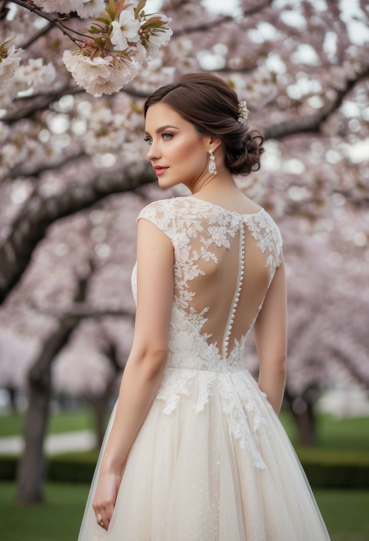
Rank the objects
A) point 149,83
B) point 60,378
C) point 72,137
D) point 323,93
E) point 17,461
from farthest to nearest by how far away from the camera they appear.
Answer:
point 60,378, point 17,461, point 72,137, point 323,93, point 149,83

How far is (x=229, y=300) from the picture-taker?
2.29 meters

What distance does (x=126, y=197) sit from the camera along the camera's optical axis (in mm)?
11018

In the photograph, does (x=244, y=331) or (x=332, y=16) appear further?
(x=332, y=16)

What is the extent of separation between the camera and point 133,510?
2.05 meters

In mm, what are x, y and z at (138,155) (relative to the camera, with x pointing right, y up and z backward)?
(-320, 793, -4506)

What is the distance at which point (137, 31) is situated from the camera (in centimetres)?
203

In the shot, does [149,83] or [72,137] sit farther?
[72,137]

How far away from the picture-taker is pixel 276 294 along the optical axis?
8.52 ft

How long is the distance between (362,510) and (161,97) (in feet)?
32.1

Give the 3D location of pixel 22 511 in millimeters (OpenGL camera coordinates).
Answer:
(-2656, -3940, -10747)

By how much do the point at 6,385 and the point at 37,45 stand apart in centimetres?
4039

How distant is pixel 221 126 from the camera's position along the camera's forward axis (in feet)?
7.67

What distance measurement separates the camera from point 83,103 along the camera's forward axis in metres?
5.47

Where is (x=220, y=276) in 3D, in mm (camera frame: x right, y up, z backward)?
(124, -19, -2240)

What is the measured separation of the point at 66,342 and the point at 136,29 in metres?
9.01

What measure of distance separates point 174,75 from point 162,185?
2.97 m

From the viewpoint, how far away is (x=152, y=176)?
440cm

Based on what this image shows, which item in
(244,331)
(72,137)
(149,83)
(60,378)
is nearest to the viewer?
(244,331)

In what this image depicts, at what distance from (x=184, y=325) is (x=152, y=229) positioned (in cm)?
35

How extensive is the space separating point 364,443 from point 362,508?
41.9ft

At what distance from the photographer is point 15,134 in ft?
15.3

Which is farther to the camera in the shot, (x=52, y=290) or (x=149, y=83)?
(x=52, y=290)
